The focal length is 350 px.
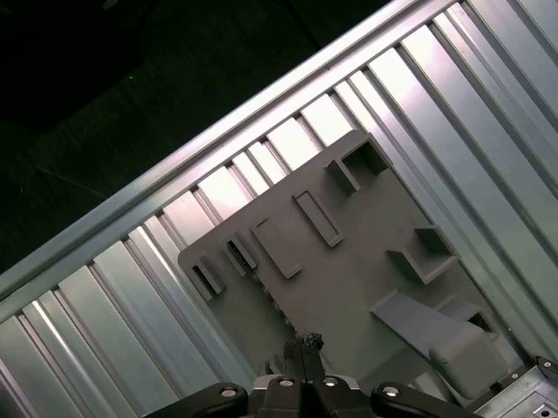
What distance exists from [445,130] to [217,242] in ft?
0.78

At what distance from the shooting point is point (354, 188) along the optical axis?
0.923 ft

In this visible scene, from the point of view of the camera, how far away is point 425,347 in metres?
0.20

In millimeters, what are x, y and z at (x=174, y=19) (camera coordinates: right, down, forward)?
(-339, -628, 1111)

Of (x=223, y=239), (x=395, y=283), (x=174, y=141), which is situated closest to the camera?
(x=223, y=239)

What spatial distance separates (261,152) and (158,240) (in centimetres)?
12.6

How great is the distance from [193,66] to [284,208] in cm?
95.1

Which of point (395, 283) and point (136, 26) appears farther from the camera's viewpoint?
point (136, 26)

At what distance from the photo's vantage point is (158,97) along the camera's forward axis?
3.577 ft

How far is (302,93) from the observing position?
12.85 inches

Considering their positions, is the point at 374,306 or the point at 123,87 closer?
the point at 374,306

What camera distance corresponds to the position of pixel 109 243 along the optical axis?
12.47 inches

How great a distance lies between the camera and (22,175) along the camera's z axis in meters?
1.08

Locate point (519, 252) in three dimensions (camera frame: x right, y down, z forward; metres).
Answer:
(0.225, 0.037, 0.320)

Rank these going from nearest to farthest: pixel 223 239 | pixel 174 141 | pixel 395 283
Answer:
pixel 223 239
pixel 395 283
pixel 174 141

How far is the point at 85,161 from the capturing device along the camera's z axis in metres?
1.08

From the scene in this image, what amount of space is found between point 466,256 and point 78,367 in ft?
1.22

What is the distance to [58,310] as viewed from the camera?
0.31 meters

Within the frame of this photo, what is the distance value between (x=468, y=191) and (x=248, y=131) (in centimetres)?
21.4

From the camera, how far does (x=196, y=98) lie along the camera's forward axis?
108.8 cm

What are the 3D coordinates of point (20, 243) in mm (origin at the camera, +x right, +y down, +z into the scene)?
(-807, 96, 1064)

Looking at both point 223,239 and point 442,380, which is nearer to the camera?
point 223,239

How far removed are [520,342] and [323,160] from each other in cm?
25.0
